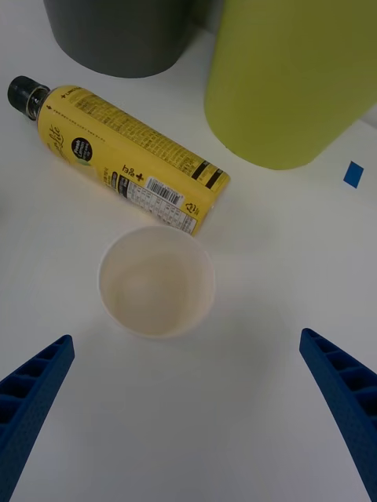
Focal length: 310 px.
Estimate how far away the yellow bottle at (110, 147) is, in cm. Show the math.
True span ≈ 6.0 cm
Edges: (93, 176), (130, 115)
Span in pixels = √((130 - 93)² + (176 - 115)²) = 71 px
Depth = focal length × true span / span in pixels = 310 × 6.0 / 71 = 26.2 cm
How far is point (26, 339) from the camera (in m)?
0.230
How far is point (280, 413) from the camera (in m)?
0.249
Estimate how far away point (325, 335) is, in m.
0.284
